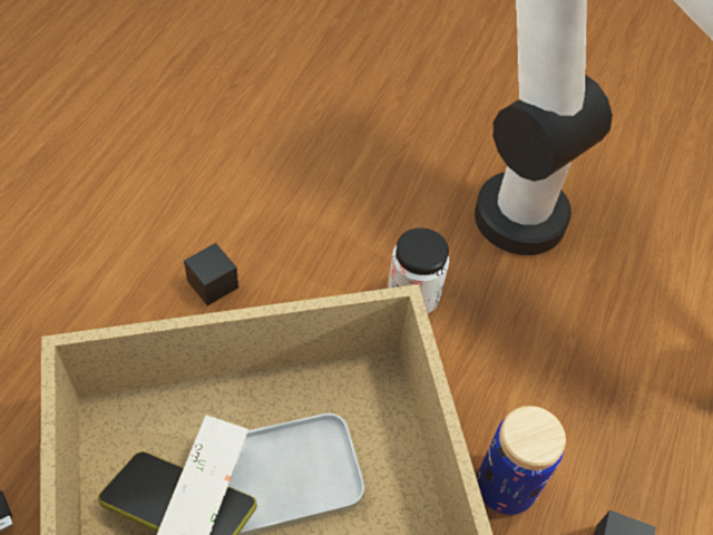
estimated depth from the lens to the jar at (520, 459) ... 31.9 in
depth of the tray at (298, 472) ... 36.4 in
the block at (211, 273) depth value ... 40.2 in
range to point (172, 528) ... 32.5 in
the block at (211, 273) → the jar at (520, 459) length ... 16.9 in
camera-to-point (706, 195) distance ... 47.4 in
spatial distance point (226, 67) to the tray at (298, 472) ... 26.0 in
